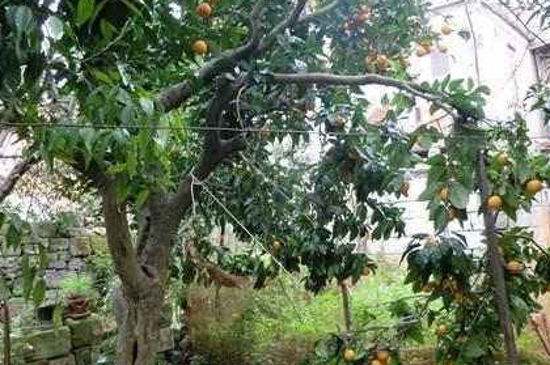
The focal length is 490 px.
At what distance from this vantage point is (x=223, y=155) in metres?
2.42

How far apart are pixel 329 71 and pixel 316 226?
89 centimetres

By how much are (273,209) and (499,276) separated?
141 cm

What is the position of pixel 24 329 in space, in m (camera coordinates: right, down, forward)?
(-2.31, 1.35, 4.42)

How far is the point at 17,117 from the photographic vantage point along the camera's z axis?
4.47ft

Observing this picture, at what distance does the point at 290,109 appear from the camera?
2.52 metres

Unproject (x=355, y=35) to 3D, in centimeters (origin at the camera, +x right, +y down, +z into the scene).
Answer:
(43, -79, 265)

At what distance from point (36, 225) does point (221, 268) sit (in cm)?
394

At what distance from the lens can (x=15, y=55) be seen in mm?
1093

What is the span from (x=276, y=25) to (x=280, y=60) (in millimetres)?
302

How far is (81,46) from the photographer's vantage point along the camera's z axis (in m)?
1.36

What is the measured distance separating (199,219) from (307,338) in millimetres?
1488

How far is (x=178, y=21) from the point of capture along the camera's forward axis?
1.61 m

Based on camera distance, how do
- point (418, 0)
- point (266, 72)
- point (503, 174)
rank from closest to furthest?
point (503, 174)
point (266, 72)
point (418, 0)

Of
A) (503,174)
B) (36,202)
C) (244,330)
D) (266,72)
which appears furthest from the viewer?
(36,202)

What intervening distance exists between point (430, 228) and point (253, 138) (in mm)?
5400

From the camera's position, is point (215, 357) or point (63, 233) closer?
point (215, 357)

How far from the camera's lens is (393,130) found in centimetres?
210

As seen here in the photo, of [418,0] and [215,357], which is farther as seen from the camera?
[215,357]

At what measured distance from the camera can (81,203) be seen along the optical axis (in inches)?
280

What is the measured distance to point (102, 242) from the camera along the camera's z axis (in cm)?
737

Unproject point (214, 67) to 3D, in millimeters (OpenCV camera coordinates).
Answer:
(-256, -483, 2046)
